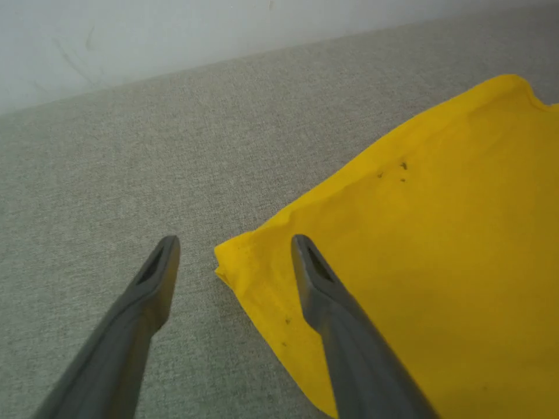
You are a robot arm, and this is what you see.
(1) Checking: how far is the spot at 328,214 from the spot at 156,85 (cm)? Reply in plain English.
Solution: Approximately 20.1 cm.
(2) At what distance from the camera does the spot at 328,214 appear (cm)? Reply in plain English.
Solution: 15.0 cm or so.
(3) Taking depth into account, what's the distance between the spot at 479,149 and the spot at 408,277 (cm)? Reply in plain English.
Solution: Roughly 8.8 cm.
